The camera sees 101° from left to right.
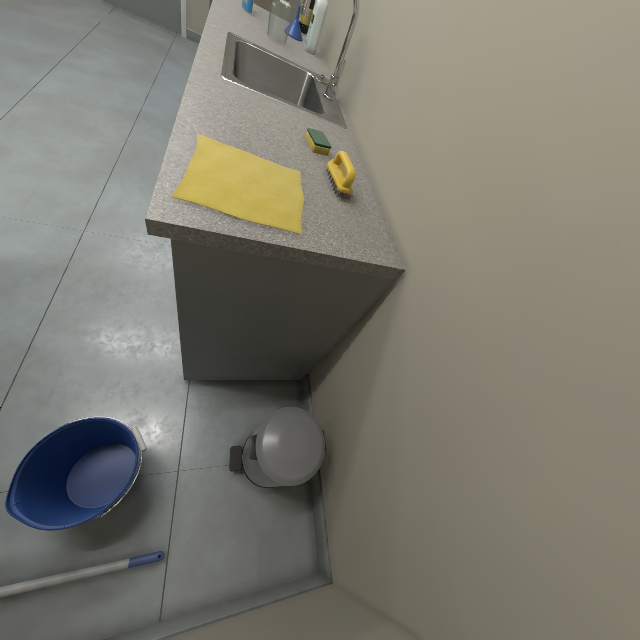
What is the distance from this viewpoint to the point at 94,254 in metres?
1.37

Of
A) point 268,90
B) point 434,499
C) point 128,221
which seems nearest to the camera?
point 434,499

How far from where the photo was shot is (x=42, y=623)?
75.1 cm

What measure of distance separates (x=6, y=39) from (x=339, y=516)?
385.7 cm

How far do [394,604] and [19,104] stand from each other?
317.3 cm

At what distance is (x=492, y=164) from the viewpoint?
525 millimetres

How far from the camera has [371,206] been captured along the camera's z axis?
2.786ft

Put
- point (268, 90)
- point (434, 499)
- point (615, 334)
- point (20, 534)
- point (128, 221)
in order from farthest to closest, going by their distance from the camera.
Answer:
point (128, 221) → point (268, 90) → point (20, 534) → point (434, 499) → point (615, 334)

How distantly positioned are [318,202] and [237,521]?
1.20 metres

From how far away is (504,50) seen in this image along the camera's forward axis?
1.714 feet

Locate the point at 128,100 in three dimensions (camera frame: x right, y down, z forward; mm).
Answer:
(-1560, -1788, 2144)

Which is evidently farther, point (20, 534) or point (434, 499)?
point (20, 534)

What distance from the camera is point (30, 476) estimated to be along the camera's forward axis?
2.458 ft

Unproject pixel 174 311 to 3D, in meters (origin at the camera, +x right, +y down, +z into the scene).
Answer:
(-0.757, -0.044, 1.370)

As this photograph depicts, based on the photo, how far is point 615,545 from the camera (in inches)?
13.00

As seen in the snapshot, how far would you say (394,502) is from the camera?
0.70 metres

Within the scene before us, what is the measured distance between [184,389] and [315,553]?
879 millimetres

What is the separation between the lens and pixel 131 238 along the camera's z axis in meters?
1.50

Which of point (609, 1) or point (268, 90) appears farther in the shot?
point (268, 90)

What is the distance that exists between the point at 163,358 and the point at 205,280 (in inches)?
30.50

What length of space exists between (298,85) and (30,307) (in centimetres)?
164.1

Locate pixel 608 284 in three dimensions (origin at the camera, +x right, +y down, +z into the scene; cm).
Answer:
(39.0, -4.8, 35.6)
